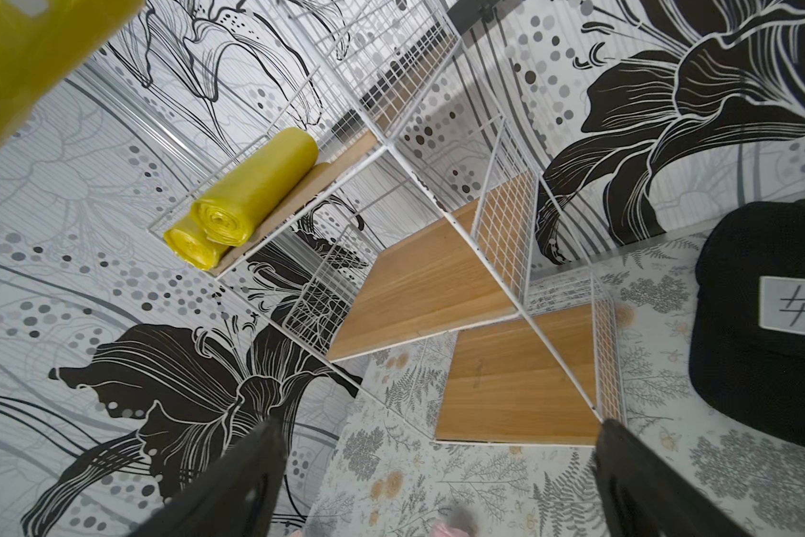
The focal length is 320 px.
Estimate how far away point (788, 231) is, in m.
0.309
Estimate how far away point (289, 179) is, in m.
0.310
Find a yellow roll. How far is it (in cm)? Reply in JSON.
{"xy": [232, 208], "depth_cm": 26.5}
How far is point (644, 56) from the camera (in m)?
0.389
